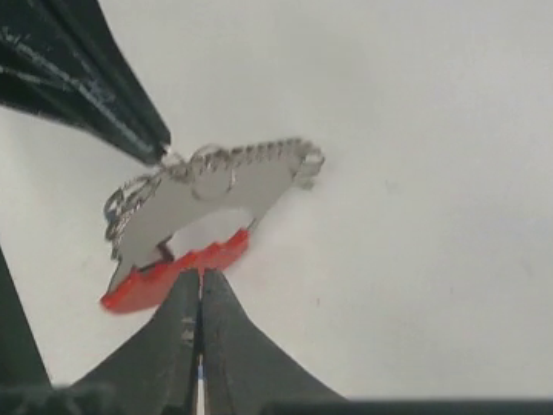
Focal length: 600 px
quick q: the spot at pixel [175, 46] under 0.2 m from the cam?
No.
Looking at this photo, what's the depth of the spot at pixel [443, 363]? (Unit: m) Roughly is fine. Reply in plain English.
Its depth is about 0.33 m.
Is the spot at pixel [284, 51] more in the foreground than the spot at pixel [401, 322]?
No.
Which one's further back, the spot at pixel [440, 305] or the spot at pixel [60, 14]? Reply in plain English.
The spot at pixel [440, 305], it's more distant.
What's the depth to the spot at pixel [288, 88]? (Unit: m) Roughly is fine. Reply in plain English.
It's about 0.39 m away.
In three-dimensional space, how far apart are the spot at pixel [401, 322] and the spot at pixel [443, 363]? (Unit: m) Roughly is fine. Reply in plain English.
About 0.03 m apart.
